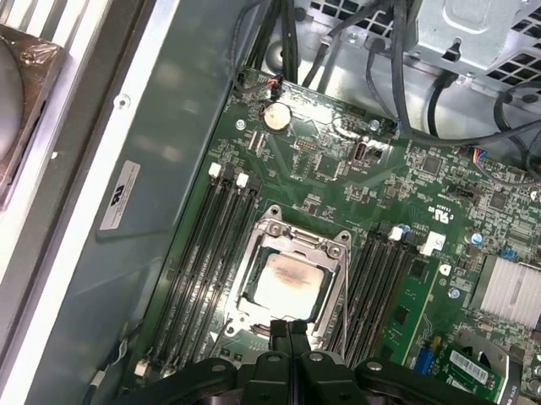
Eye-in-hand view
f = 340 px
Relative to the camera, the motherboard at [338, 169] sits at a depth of 25.2 centimetres.
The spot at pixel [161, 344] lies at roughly 24.3 centimetres from the camera.
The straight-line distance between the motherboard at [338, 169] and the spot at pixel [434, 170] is 7.4 centimetres.
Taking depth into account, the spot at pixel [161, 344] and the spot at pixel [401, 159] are 22.4 centimetres apart.
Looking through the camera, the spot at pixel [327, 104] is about 25.3 centimetres away.
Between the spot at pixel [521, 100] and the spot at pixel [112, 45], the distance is 30.9 centimetres.
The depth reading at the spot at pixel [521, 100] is 27.2 centimetres.
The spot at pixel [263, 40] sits 26.7 centimetres from the camera.
